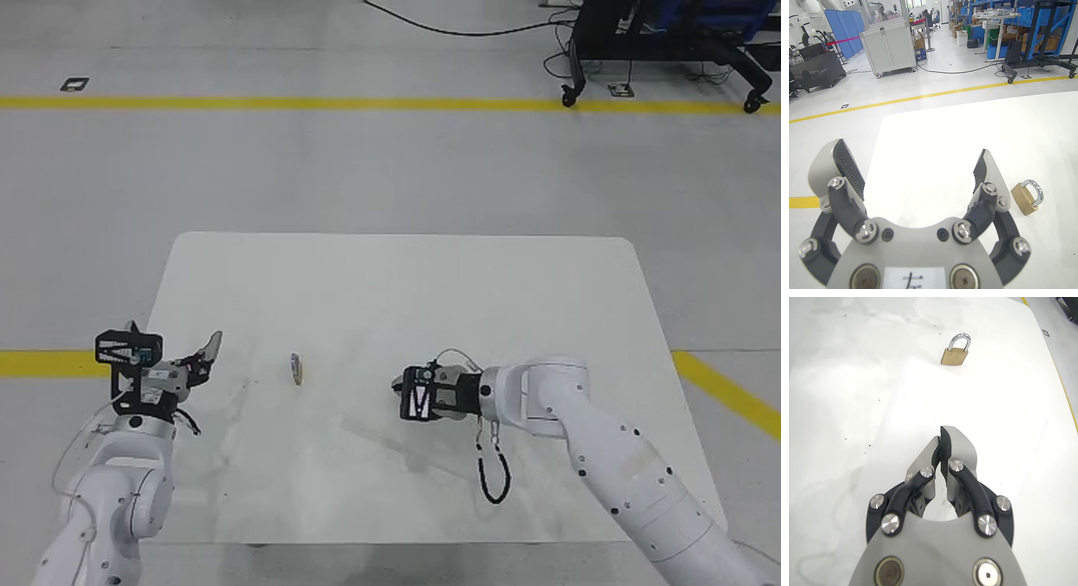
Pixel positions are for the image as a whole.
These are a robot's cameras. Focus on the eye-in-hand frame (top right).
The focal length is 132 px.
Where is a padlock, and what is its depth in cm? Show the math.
Pixel: (1028, 197)
Opposite edges: (1021, 182), (1036, 210)
Span in the image = sqrt((1036 - 1021)**2 + (210 - 182)**2) = 32 px
Physical span ~ 4.5 cm
Depth = focal length * physical span / span in the image = 132 * 4.5 / 32 = 18.6 cm
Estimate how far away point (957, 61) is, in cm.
279.6
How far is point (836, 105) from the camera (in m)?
2.29
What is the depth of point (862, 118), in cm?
181.9
